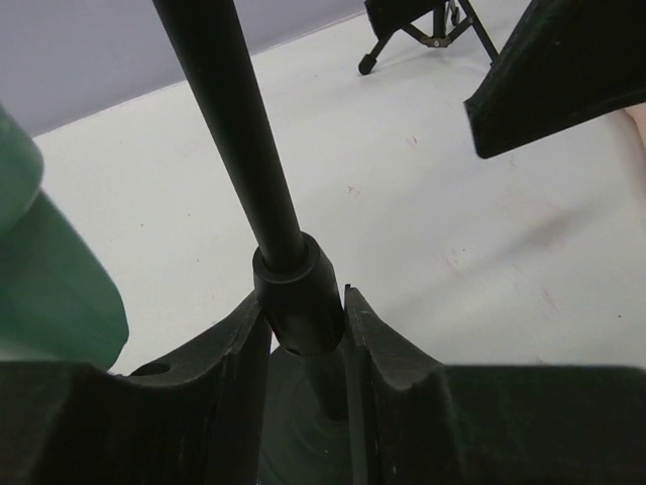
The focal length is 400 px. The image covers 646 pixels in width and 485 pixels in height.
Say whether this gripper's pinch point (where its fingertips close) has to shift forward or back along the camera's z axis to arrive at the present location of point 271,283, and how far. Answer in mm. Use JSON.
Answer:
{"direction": "back", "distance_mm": 40}

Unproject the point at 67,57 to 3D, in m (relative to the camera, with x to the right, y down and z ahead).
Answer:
(-0.335, -0.246, 0.506)

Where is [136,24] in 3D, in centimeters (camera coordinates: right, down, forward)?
(-24.8, -29.2, 51.3)

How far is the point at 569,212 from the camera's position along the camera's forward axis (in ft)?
0.935

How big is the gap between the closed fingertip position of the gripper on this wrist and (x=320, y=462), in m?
0.098

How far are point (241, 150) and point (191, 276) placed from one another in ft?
0.843

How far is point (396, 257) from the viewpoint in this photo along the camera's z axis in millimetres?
291

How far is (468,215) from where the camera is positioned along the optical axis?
0.990 feet

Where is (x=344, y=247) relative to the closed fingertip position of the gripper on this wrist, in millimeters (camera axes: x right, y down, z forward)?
(21, -19, 158)

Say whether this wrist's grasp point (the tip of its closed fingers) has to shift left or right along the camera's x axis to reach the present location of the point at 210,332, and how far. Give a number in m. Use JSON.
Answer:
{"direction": "left", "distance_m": 0.023}

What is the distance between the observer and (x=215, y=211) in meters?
0.365

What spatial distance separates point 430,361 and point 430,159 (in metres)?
0.298

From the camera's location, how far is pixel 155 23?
0.520 m

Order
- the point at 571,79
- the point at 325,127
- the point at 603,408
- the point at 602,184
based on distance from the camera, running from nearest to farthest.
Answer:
the point at 603,408 → the point at 571,79 → the point at 602,184 → the point at 325,127

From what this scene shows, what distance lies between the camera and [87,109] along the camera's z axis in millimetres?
552

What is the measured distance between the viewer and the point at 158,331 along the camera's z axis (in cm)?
29.0

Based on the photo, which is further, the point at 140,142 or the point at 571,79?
the point at 140,142

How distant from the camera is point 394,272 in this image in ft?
0.927

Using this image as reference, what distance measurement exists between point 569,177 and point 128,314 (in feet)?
1.186

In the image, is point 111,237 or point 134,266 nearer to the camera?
point 134,266

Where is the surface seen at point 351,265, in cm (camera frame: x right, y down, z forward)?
(1.9, 1.3, 29.4)

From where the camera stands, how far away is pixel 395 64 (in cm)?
47.6

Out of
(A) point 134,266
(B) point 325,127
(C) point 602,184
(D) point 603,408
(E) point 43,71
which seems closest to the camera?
(D) point 603,408

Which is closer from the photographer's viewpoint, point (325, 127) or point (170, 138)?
point (325, 127)

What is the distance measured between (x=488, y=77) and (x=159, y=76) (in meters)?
0.592

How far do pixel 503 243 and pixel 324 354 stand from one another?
0.195 metres

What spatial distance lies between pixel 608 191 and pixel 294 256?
0.288 meters
